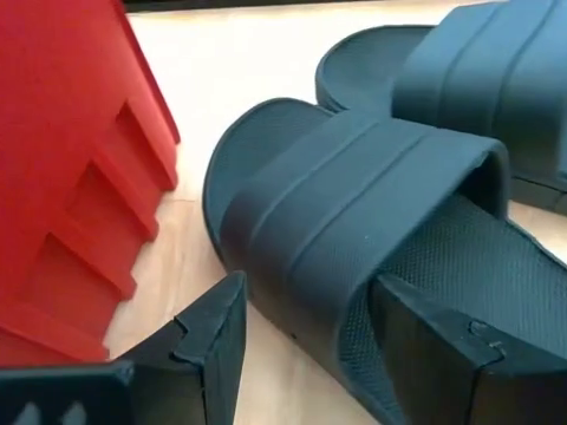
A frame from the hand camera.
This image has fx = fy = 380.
Input: How much further along its pointing direction must the tool tip go to reach the level of the strap @ [489, 76] (cm)? Number only.
Output: 7
Input: What lateral offset do the fingertips have to make up to be aligned with the strap @ [489, 76] (cm)?
Output: right by 8
Input: Figure out whether the black slide @ [515, 74] lies left or right of the hand.
Output: right
Input: Is the black slide @ [515, 74] still farther away than 4 cm along the line the tool tip is pointing? Reply YES or NO.
Output: YES
